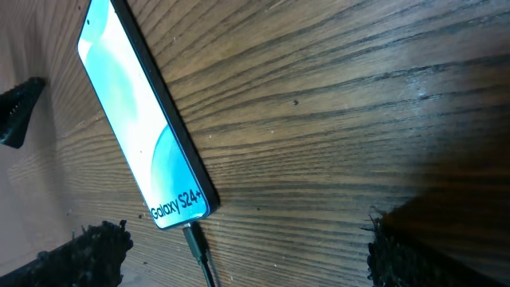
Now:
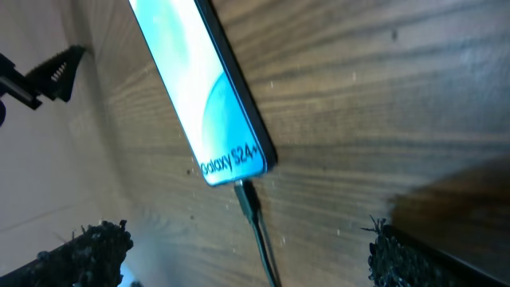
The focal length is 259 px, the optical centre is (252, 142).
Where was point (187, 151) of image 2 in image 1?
[138, 196]
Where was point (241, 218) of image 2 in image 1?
[191, 260]
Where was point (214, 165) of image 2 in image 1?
[164, 209]
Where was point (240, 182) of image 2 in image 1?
[188, 225]
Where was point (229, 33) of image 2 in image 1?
[172, 91]
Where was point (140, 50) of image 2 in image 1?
[91, 99]
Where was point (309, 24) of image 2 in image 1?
[235, 89]
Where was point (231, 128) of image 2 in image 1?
[177, 175]
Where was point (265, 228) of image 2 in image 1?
[214, 267]
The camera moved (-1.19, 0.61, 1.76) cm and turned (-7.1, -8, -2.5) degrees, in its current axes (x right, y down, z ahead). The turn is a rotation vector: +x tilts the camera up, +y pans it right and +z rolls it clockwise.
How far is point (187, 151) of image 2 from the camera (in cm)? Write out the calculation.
Match in image 1: (138, 196)
Lens distortion: small
With the camera's turn undone = (138, 196) rotated by (7.1, 8, 2.5) degrees = (179, 157)
Disparity in x = 179 − 187 = -8 px, too small to triangulate
Depth ≈ 21.3 cm
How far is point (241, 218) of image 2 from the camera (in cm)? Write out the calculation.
Match in image 1: (191, 260)
Lens distortion: small
With the camera's turn undone = (191, 260) rotated by (7.1, 8, 2.5) degrees = (226, 219)
Disparity in x = 226 − 241 = -15 px
Pixels from centre = 226 − 252 = -26 px
Depth = (focal length × move right − pixels from centre × move ahead) ÷ disparity = (259 × (-1.19) − (-26) × 1.76) ÷ (-15) = (-308.21 − (-45.76)) ÷ (-15) = -262.45 ÷ (-15) = 17.5 cm
